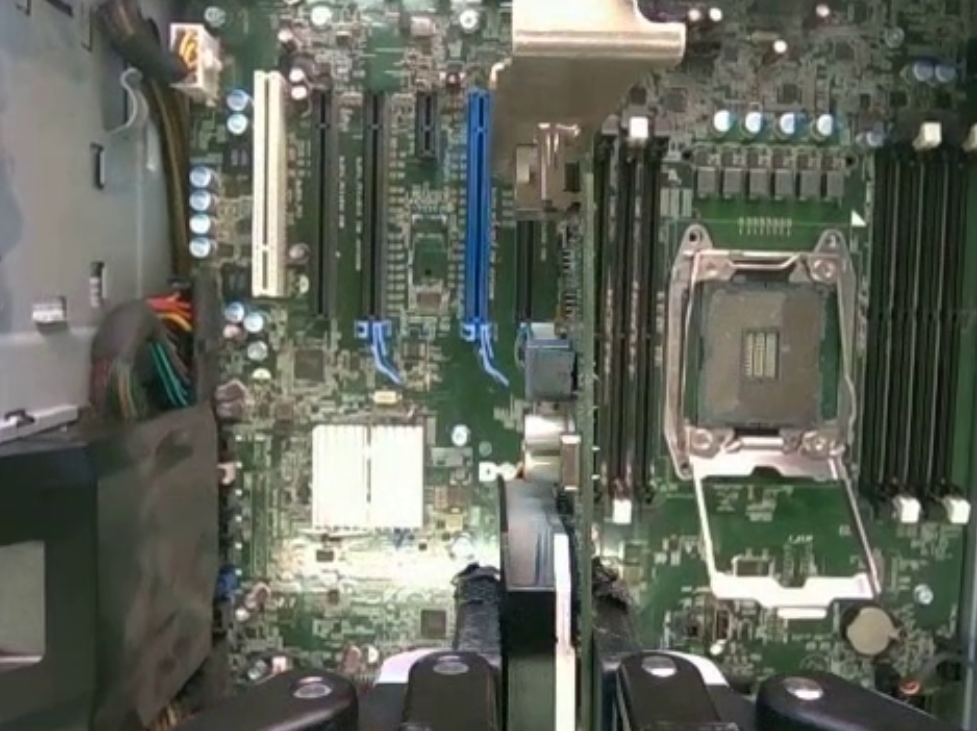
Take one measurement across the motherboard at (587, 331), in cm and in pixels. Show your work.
True size ≈ 30.4 cm
Opposite edges: (225, 342), (975, 321)
Size in the image = √((975 - 225)² + (342 - 321)²) = 750 px
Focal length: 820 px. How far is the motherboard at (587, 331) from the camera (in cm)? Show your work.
Depth = focal length · true size / size in the image = 820 · 30.4 / 750 = 33.2 cm
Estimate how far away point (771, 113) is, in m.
0.33
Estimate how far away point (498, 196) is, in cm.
32.7
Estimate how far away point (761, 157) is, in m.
0.33
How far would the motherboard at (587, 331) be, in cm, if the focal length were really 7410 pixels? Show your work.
Depth = focal length · true size / size in the image = 7410 · 30.4 / 750 = 300.4 cm
